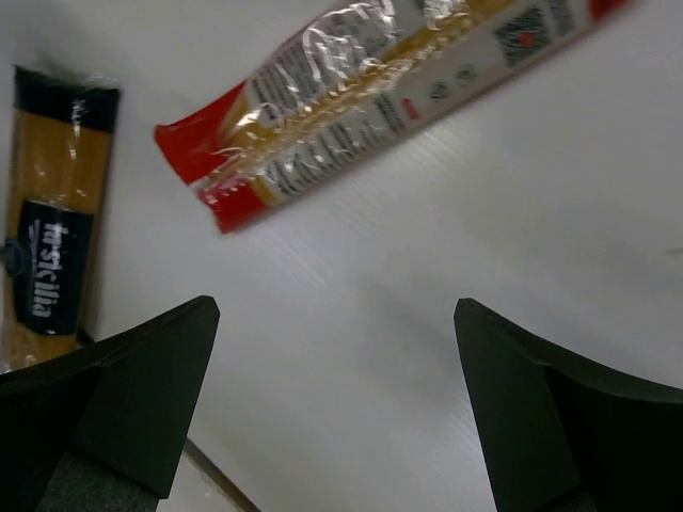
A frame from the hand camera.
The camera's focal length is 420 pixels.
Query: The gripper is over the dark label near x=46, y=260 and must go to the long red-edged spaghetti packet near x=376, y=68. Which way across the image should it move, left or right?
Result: right
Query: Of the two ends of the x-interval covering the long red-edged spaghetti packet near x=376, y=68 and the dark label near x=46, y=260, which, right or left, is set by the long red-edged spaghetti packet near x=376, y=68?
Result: right
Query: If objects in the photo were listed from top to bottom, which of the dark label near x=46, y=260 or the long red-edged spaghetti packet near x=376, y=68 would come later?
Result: the dark label
